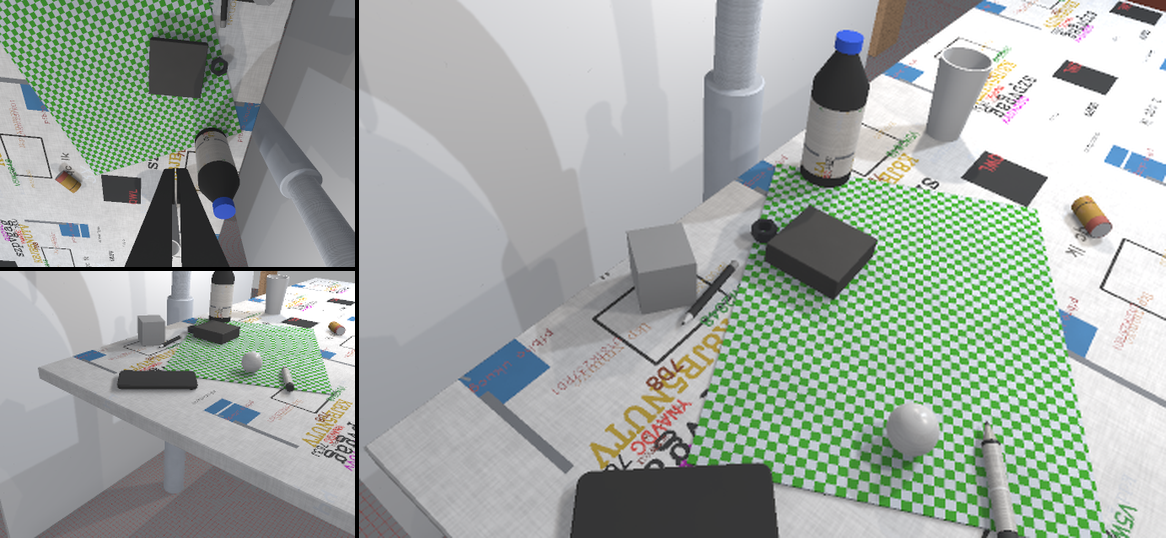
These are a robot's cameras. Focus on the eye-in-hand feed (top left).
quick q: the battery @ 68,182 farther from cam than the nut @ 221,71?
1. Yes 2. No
1
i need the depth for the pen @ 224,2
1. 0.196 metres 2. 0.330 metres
2
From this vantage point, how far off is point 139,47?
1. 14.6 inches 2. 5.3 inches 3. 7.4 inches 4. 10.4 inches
1
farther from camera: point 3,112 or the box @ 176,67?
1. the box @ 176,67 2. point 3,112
2
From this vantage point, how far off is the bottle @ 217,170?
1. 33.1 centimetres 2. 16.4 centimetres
1
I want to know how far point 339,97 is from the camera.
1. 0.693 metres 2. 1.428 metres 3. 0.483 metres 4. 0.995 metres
1
